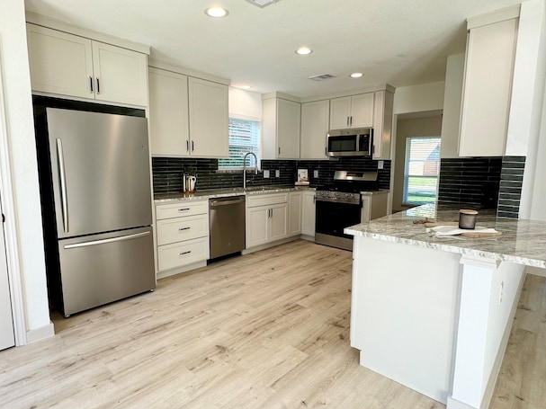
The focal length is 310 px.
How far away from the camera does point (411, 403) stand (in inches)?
66.2

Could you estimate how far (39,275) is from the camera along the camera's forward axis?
222 centimetres

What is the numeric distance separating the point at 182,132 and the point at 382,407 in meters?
3.19

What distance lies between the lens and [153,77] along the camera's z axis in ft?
10.8

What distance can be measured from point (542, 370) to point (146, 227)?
124 inches

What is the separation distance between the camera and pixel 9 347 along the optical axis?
213 cm

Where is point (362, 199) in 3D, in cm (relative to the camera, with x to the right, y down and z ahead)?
(124, -8, 433)

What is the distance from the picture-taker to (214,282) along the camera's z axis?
3321mm

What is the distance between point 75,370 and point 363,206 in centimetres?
361

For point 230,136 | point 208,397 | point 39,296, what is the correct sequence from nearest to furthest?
point 208,397 → point 39,296 → point 230,136

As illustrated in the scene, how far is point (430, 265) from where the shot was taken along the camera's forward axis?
1.66 m

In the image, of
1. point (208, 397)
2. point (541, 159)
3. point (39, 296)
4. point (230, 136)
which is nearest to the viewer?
point (208, 397)

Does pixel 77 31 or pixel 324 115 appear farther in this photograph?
pixel 324 115

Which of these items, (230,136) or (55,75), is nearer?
(55,75)

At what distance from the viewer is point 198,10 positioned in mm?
2205

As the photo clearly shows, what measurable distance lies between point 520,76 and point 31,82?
11.4 ft

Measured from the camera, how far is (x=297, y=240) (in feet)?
17.0

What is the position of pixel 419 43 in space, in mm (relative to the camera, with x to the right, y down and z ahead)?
(1314, -1446, 2772)

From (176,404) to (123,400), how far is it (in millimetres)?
297

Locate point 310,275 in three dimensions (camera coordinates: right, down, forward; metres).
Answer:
(0.43, 0.81, 3.56)

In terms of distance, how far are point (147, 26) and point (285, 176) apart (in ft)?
11.4

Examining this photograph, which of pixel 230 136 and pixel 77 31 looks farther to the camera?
pixel 230 136

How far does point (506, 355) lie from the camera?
210 centimetres
